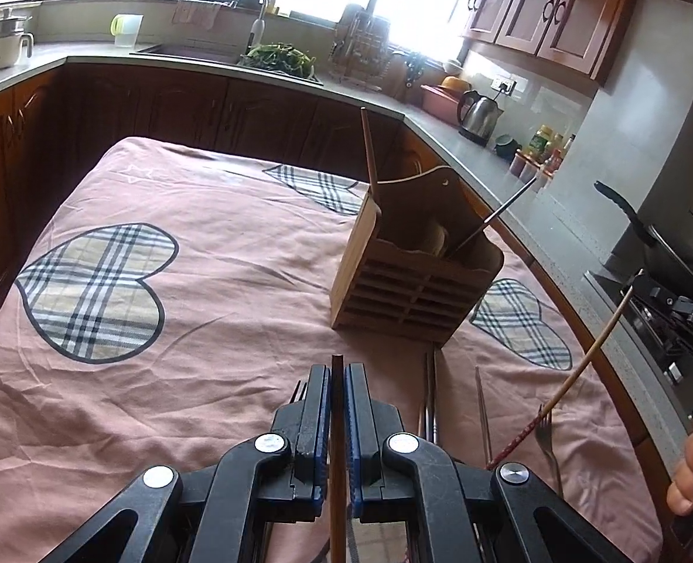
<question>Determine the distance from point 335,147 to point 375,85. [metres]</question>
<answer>0.507</answer>
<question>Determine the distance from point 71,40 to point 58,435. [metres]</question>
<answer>2.088</answer>
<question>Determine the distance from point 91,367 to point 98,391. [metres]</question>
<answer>0.024</answer>
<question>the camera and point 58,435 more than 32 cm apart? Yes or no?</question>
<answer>no</answer>
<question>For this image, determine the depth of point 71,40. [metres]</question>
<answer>1.155</answer>
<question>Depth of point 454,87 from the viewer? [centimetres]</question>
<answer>163.6</answer>
